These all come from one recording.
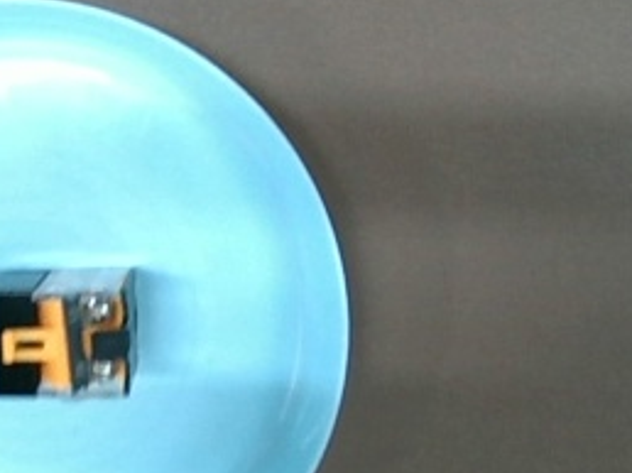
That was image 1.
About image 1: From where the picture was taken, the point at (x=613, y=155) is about 11.2 inches away.
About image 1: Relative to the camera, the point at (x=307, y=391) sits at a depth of 10.6 inches.
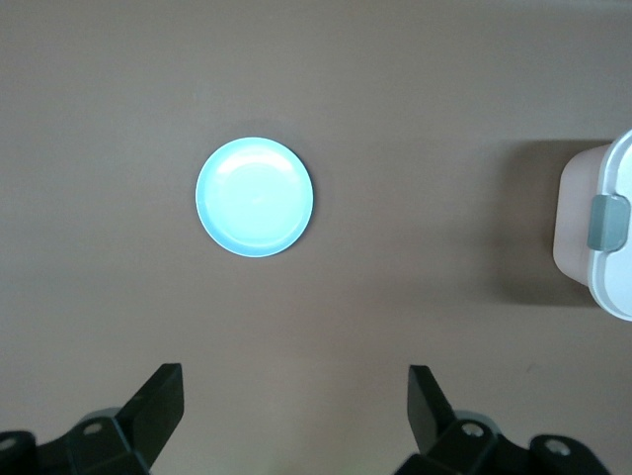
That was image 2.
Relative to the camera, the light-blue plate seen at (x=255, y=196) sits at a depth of 23.8 inches.
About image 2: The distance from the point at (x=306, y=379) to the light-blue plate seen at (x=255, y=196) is 12.6 inches.
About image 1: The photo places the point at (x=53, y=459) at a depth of 10.8 inches.
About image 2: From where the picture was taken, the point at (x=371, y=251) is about 24.2 inches away.
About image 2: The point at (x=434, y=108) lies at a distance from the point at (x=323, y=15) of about 8.5 inches.
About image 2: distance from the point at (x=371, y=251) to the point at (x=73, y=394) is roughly 23.2 inches
